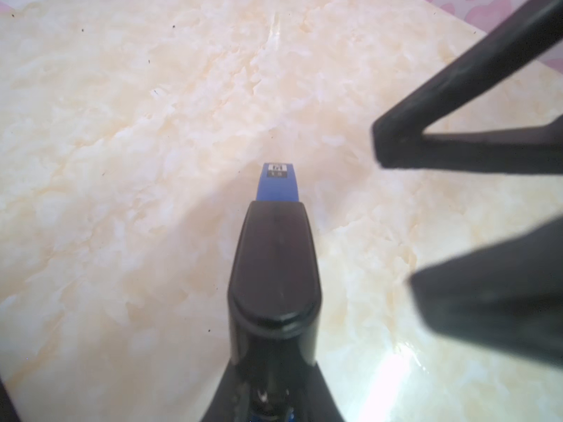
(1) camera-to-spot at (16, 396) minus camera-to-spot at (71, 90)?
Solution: I'd say -9.7 centimetres.
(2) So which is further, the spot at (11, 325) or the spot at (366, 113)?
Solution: The spot at (366, 113), by depth.
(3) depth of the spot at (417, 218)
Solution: It's roughly 22.4 centimetres from the lens.
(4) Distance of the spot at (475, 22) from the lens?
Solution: About 43.9 centimetres from the camera.
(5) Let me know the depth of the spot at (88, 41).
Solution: The depth is 25.9 centimetres.
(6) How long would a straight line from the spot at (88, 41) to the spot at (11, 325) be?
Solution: ~28.0 centimetres
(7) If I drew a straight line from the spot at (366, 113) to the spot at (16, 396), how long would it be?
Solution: They're about 35.3 centimetres apart.
